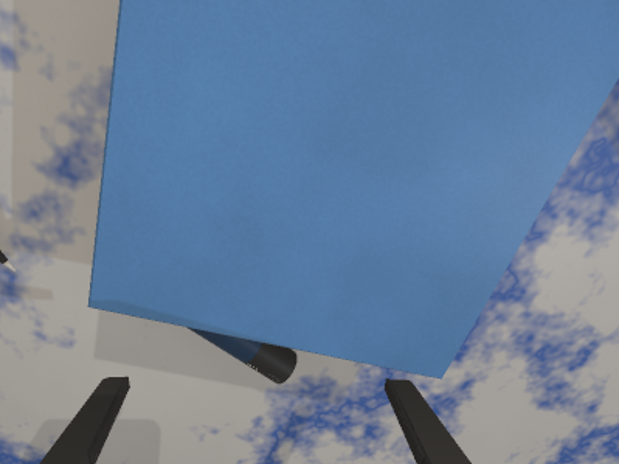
Q1. If the gripper moves 4 in in the direction it points, is it still short of the surface at x=612, y=295, or not? True or false?
A1. false

Q2. If the gripper moves 0.9 in in the direction it points, is it still short of the surface at x=498, y=354, or not? True or false?
A2. true

Q3. If the gripper moves 1.8 in in the direction it points, is it still short of the battery, or not? True or false?
A3. false

Q4. What is the current distance between the fingertips and the box at x=346, y=143? Reply in plain English.
A4. Around 2.8 in to the box at x=346, y=143.

